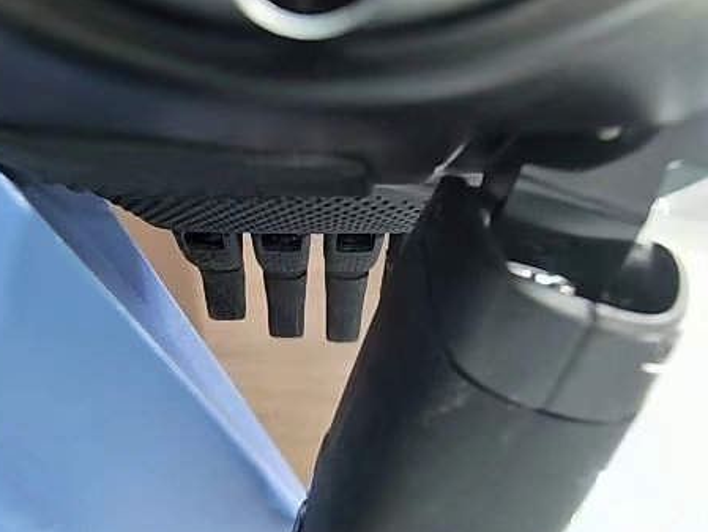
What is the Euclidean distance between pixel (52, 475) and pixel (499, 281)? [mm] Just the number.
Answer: 94
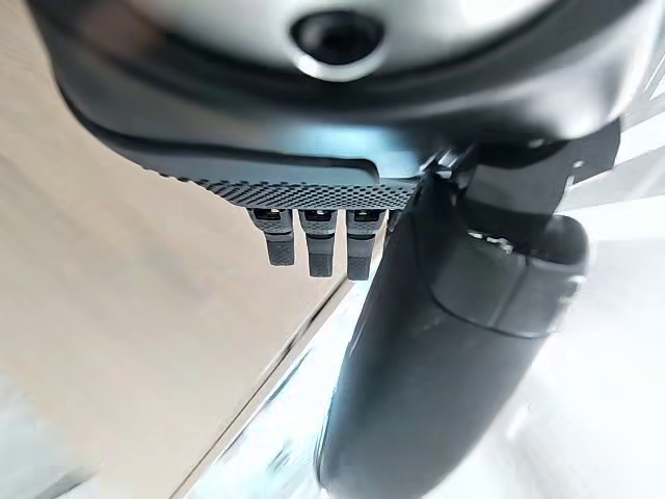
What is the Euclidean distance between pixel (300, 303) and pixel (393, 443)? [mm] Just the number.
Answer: 527
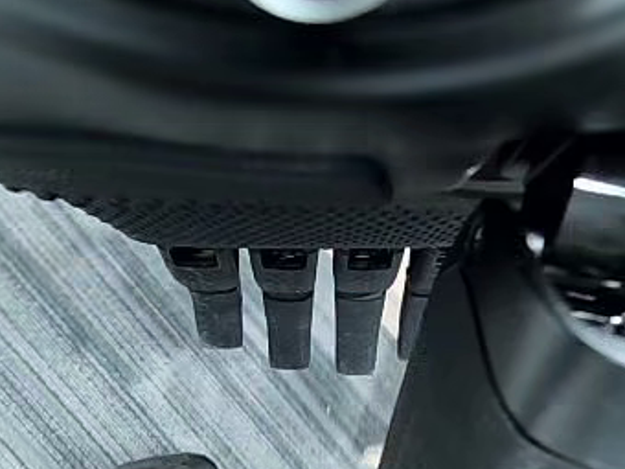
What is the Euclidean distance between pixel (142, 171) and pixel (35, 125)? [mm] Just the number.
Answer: 11
